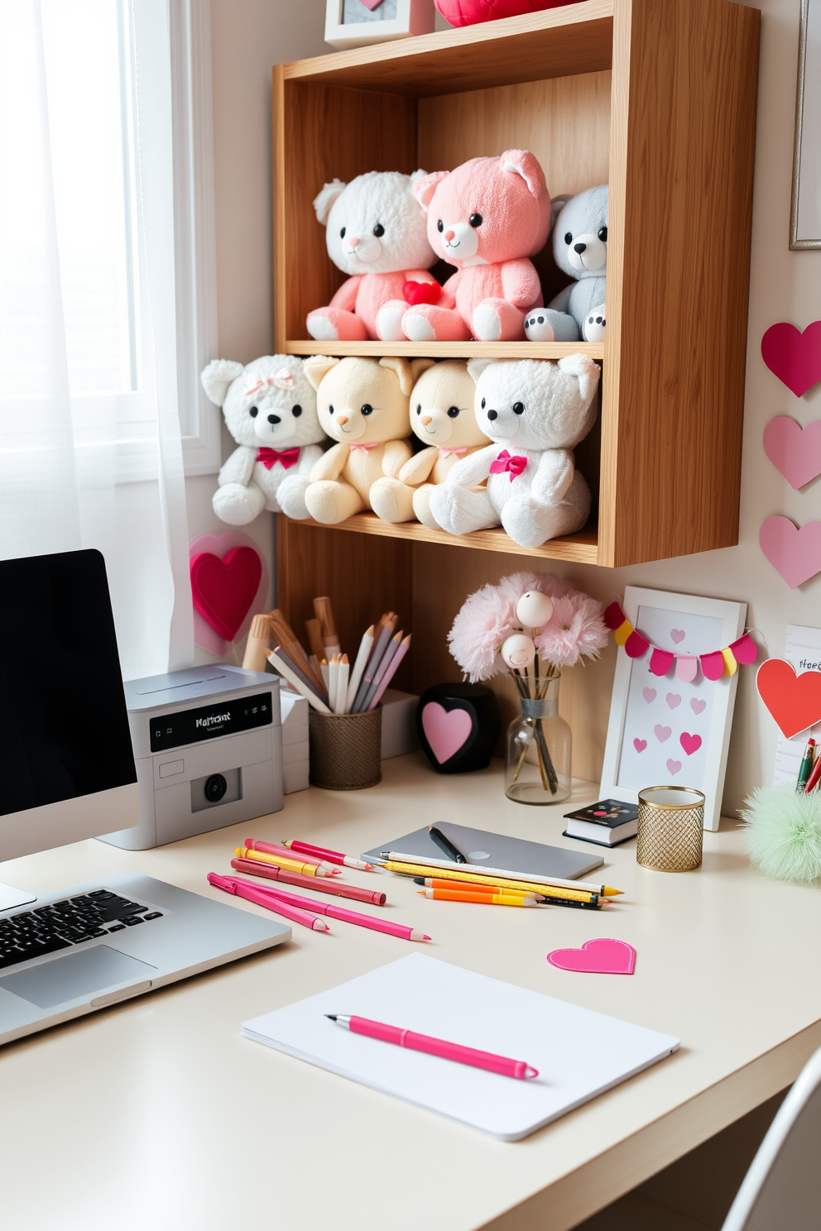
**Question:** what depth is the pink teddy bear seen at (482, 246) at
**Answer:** About 172 centimetres.

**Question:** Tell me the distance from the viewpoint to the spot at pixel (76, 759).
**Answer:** About 155 centimetres.

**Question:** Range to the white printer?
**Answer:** About 173 centimetres.

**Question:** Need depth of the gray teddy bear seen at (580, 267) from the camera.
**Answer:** About 168 centimetres.

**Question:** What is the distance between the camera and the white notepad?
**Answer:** About 137 centimetres.

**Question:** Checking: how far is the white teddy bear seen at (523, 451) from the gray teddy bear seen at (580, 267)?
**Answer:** About 17 centimetres.

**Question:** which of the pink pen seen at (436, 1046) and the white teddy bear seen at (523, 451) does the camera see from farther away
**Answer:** The white teddy bear.

